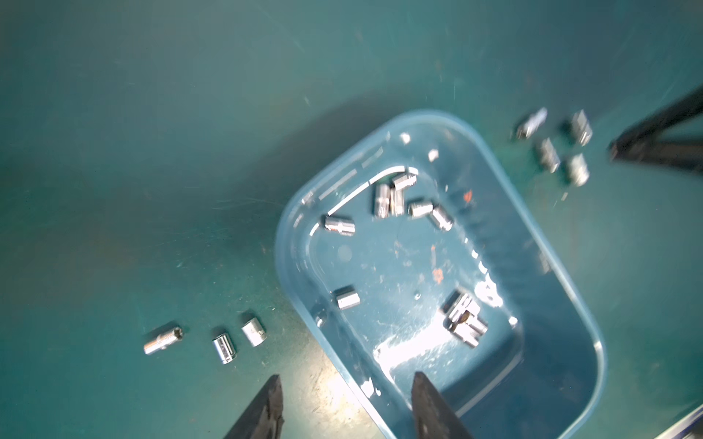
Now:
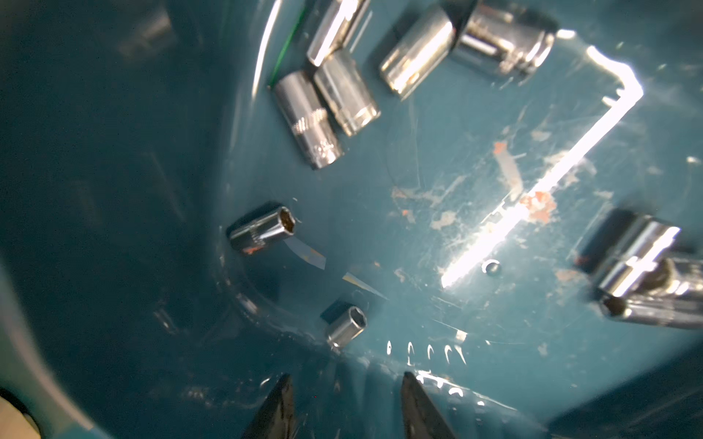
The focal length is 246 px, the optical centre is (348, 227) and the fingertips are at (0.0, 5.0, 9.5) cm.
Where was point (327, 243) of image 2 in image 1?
[357, 247]
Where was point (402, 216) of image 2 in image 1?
[394, 253]
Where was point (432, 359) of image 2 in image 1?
[375, 332]
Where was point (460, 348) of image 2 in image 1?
[389, 332]
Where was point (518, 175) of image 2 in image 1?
[435, 260]
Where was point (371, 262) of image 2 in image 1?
[372, 266]
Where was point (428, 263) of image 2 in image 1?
[394, 279]
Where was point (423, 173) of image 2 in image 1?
[407, 241]
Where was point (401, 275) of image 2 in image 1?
[382, 279]
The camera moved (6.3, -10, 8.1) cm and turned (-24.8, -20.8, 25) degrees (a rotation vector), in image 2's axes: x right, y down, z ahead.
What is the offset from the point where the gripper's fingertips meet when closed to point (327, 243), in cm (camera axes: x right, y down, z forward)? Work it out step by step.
Match in image 1: (357, 247)
Lens distortion: small
With the camera's turn undone = (357, 247) rotated by (24.8, 20.8, -25) degrees = (438, 107)
Disparity in y = 107 - 243 = -136 px
Pixels from centre = 107 - 227 = -120 px
Depth = (focal length * move down - pixels from centre * move ahead) / disparity = (246 * (-10) - (-120) * 8.1) / (-136) = (-2460 - (-972)) / (-136) = -1488 / (-136) = 10.9 cm
Right of the camera = (x - centre x) * depth / focal length = (327 - 348) * 10.9 / 246 = -0.9 cm
Down from the camera = (y - centre y) * depth / focal length = (243 - 227) * 10.9 / 246 = 0.7 cm
Offset = (right, down, depth) - fingertips = (-0.9, 0.7, 10.9) - (0.0, 5.0, 9.5) = (-0.9, -4.3, 1.4) cm
Between the fingers? no
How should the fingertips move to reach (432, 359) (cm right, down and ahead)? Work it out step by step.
Match in image 1: (375, 332)
Lens distortion: small
With the camera's turn undone = (375, 332) rotated by (24.8, 20.8, -25) degrees = (489, 185)
Disparity in y = 185 - 359 = -174 px
Pixels from centre = 185 - 227 = -42 px
Depth = (focal length * move down - pixels from centre * move ahead) / disparity = (246 * (-10) - (-42) * 8.1) / (-174) = (-2460 - (-340.2)) / (-174) = -2119.8 / (-174) = 12.2 cm
Right of the camera: about 4.2 cm
Down from the camera: about 6.1 cm
Offset = (right, down, depth) - fingertips = (4.2, 6.1, 12.2) - (0.0, 5.0, 9.5) = (4.2, 1.1, 2.7) cm
Between the fingers? no
